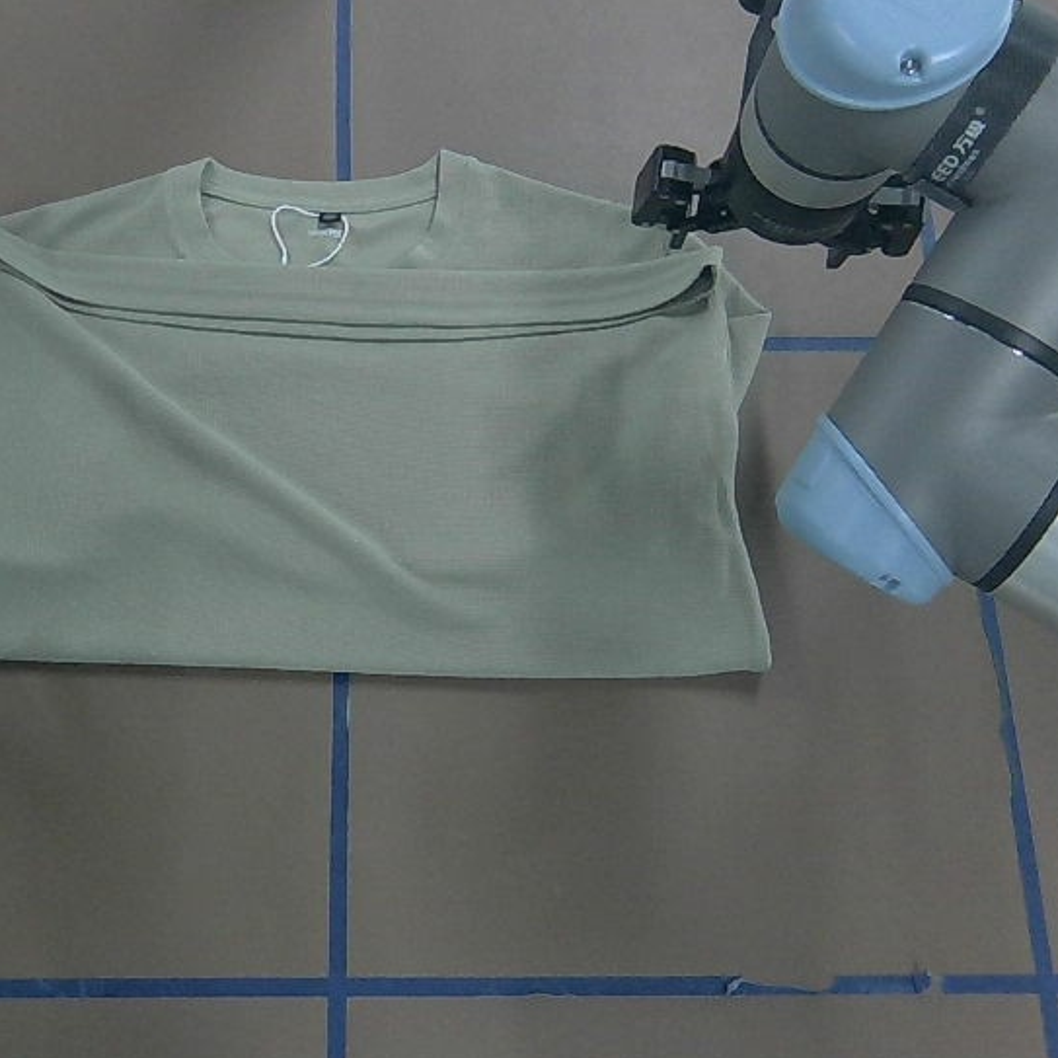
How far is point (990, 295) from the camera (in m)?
0.514
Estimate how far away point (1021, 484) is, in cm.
51.4
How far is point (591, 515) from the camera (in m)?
0.826
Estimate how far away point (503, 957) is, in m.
0.765
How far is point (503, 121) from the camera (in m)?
0.971
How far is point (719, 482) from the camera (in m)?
0.832
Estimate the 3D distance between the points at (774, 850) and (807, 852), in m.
0.019
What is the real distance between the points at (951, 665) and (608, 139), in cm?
42.3
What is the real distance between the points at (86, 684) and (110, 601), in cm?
5.2
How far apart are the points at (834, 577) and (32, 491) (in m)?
0.502
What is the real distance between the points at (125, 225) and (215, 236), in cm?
6.1
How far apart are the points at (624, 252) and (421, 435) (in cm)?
19.6
